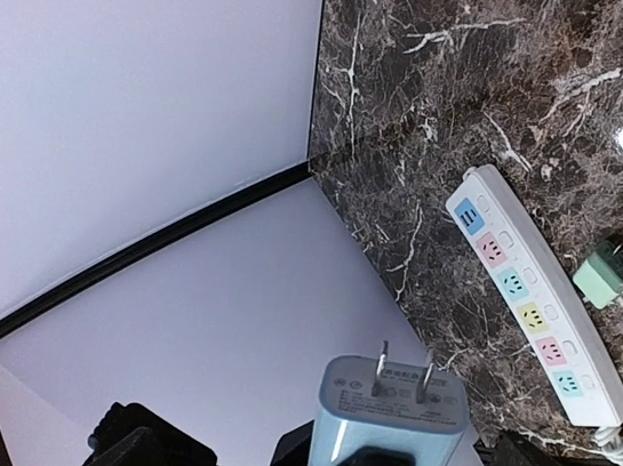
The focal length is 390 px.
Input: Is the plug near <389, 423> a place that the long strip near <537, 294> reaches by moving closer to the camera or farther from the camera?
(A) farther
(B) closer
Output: B
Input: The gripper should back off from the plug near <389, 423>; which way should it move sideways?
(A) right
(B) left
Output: B
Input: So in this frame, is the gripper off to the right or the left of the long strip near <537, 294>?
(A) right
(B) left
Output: B
